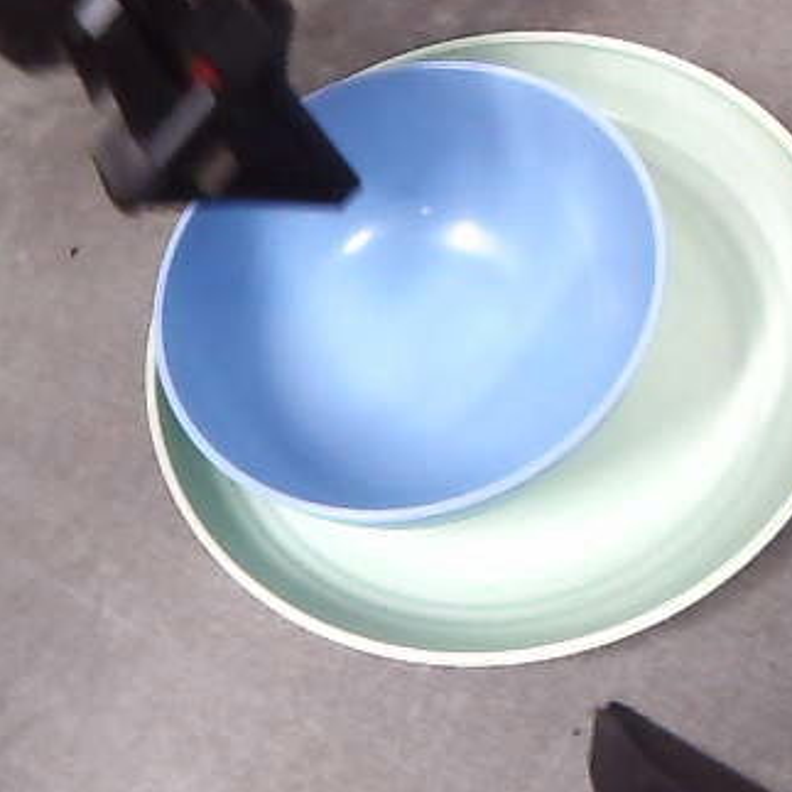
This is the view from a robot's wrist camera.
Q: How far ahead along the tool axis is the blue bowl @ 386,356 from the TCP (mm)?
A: It's 235 mm.
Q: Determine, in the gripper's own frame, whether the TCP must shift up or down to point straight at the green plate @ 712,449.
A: It's down in the gripper's frame.
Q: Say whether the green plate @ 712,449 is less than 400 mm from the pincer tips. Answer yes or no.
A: yes
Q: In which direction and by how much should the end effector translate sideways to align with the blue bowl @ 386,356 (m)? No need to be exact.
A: Should be 0.04 m right.
